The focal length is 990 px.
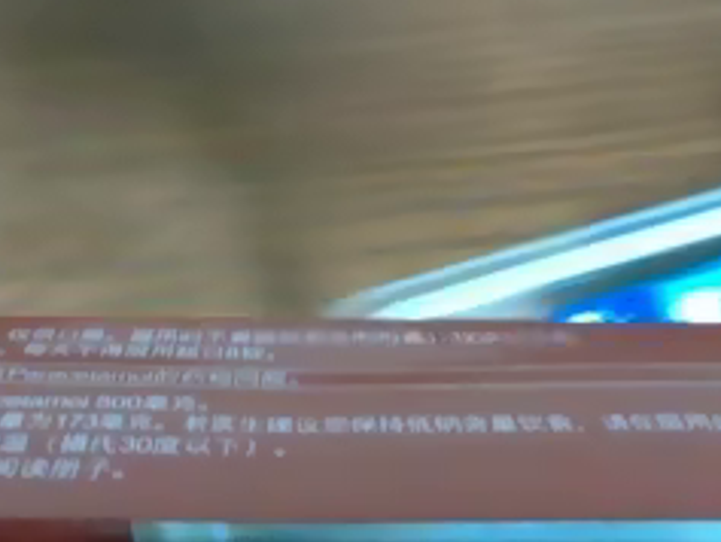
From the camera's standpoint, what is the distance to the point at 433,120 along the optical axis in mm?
316

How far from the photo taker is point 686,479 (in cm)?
6.1

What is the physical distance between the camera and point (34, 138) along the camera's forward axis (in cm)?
28.7

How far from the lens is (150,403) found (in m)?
0.068

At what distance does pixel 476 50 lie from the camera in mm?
323

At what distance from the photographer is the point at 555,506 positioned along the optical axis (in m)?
0.058

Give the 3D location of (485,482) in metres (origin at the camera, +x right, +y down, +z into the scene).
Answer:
(0.008, 0.013, 0.060)

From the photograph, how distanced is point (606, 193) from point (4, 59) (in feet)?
0.628

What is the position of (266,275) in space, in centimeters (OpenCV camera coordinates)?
(-2.9, 0.2, 29.6)

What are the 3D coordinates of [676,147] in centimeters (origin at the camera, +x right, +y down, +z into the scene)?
(10.4, -4.0, 33.4)

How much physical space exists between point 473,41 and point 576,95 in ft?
0.126

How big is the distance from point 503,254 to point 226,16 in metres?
0.113

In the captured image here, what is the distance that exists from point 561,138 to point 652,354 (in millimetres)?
256

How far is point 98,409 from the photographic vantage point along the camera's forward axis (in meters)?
0.067

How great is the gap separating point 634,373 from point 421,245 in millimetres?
235

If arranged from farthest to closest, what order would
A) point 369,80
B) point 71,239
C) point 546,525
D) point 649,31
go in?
point 649,31 → point 369,80 → point 71,239 → point 546,525

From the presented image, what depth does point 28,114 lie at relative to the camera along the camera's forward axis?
0.287m

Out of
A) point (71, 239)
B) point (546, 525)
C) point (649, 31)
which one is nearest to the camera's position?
point (546, 525)

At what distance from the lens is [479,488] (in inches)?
2.34

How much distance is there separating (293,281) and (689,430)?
23.5 centimetres

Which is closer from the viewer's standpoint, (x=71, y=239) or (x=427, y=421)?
(x=427, y=421)

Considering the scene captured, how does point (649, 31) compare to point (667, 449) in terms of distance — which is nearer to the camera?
point (667, 449)

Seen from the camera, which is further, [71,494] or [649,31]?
[649,31]
